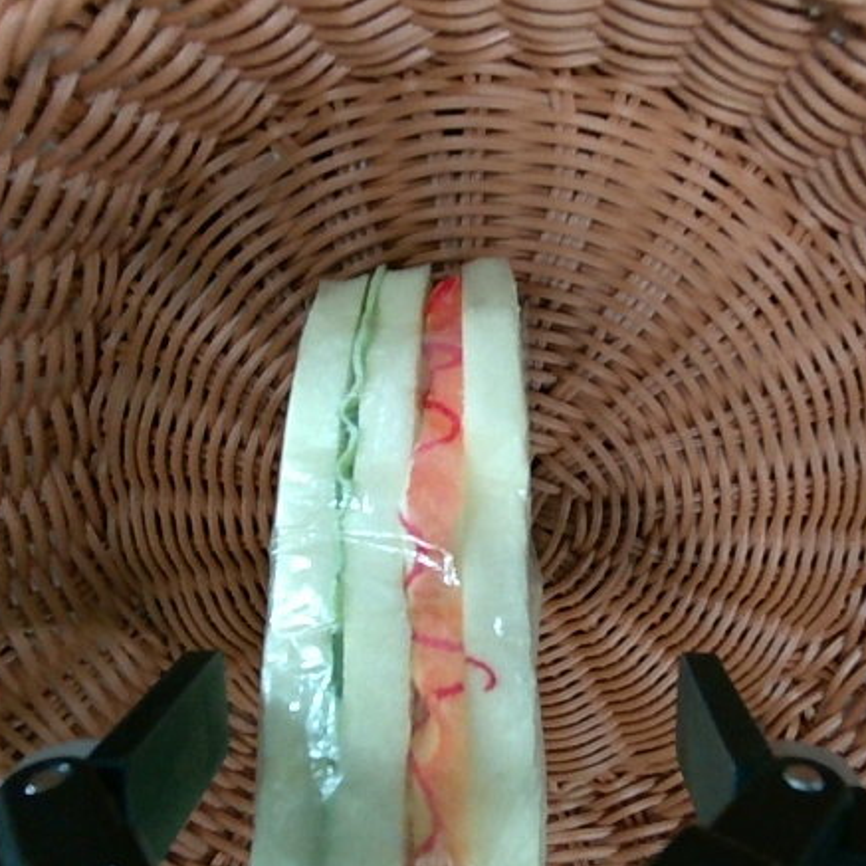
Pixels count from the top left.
- In your own frame, how far and which ways do you need to move to touch the basket at (809, 391) in centimeters? Round it.
- Right 9 cm, up 5 cm, forward 4 cm.
